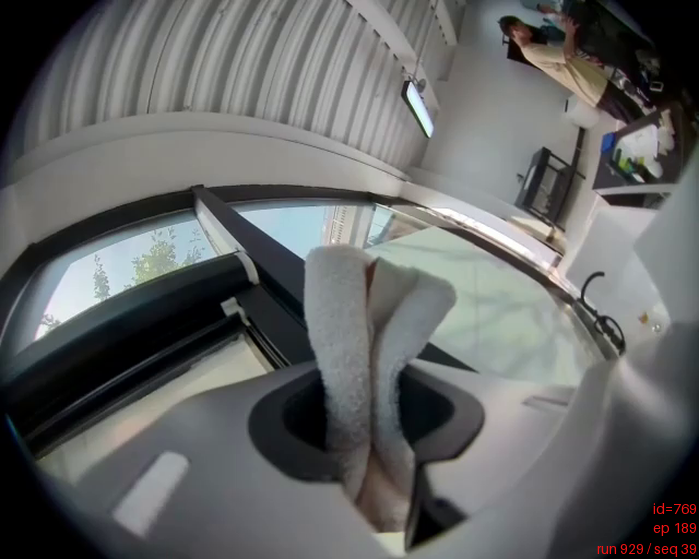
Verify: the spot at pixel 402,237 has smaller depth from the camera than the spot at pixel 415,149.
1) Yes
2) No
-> 1)
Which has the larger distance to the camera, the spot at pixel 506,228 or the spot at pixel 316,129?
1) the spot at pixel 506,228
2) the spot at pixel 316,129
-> 1)
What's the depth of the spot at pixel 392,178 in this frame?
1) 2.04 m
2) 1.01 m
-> 1)
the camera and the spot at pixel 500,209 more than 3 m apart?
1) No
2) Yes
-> 1)
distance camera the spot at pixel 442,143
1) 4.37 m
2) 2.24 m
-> 2)
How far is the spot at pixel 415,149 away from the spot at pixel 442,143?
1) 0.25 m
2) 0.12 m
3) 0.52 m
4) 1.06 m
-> 3)
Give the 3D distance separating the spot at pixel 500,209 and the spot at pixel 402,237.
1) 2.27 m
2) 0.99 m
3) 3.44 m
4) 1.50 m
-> 1)
